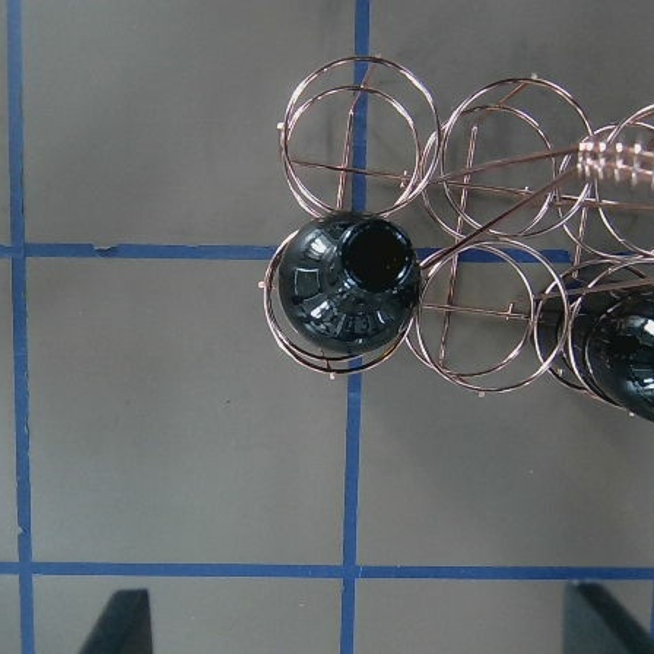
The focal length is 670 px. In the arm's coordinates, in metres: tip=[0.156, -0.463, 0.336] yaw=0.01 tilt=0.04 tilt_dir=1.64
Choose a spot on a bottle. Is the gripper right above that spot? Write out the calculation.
Bottle: pixel (349, 278)
Going straight down, the gripper lands at: (321, 404)
Offset right in the image ≈ 0.005 m
Offset up in the image ≈ 0.080 m
Image right, in the arm's axes = (cos(yaw), sin(yaw)) = (cos(0.01), sin(0.01)) = (1.000, 0.010)
Image up, in the arm's axes = (-sin(yaw), cos(yaw)) = (-0.010, 1.000)
Move = offset right × image right + offset up × image up = 0.005 × (1.000, 0.010) + 0.080 × (-0.010, 1.000) = (0.004, 0.080) m
Target = tip + move = (0.156, -0.463) + (0.004, 0.080) = (0.160, -0.383) m
Length of the move = √(0.004² + 0.080²) = 0.080 m
Lined up (within 0.02 m)? 0.080 ≥ 0.02, so no
